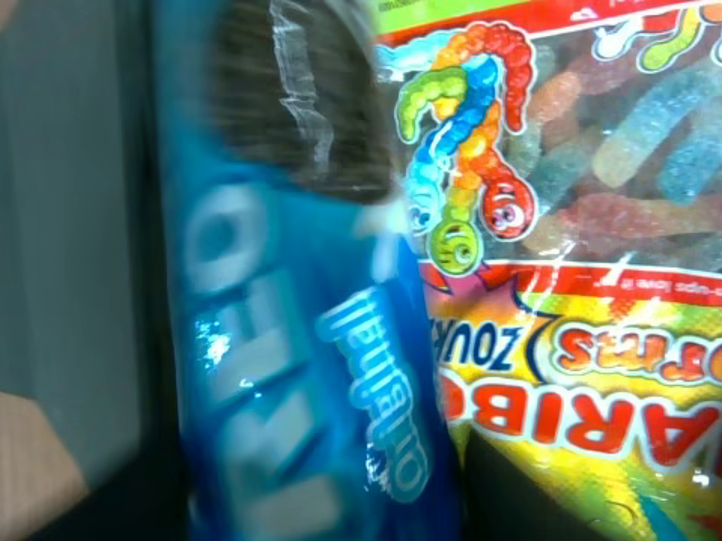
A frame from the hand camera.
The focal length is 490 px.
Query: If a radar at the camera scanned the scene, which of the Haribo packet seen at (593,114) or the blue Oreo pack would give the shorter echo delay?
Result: The blue Oreo pack.
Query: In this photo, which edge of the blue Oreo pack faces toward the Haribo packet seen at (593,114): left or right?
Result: Right.
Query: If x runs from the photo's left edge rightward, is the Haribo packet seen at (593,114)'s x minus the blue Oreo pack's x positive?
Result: Yes.
